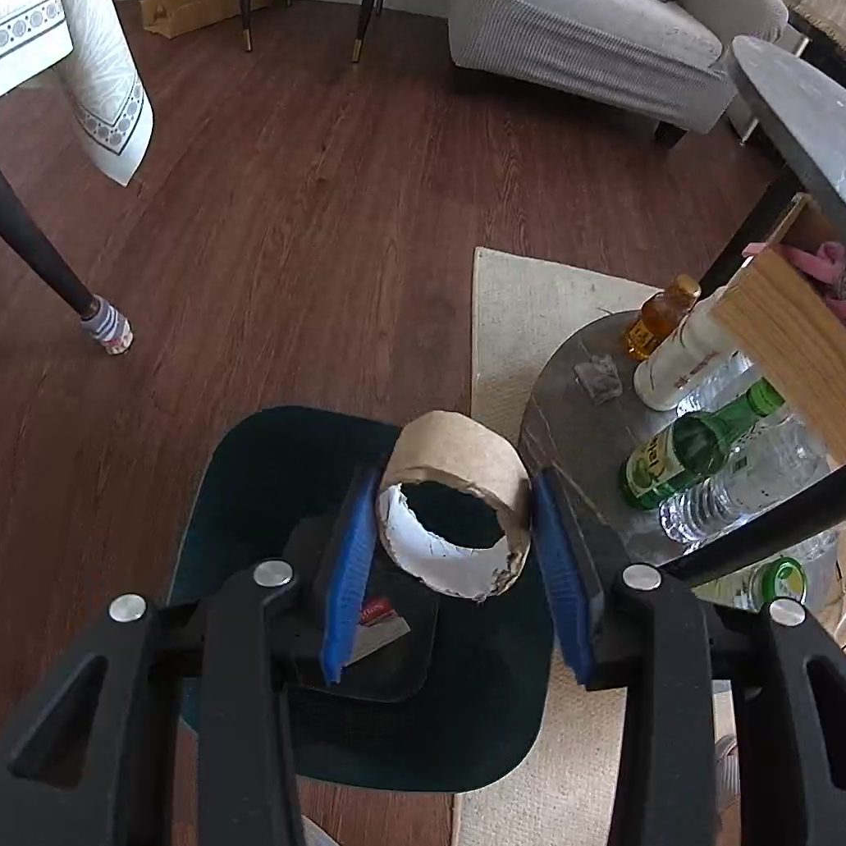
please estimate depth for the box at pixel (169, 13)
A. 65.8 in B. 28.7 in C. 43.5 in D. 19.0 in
C. 43.5 in
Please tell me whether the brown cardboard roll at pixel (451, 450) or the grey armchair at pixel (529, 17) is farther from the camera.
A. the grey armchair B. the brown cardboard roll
A. the grey armchair
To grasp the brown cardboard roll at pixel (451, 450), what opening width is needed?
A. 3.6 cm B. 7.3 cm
A. 3.6 cm
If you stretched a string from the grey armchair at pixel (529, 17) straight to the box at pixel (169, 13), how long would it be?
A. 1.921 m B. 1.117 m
B. 1.117 m
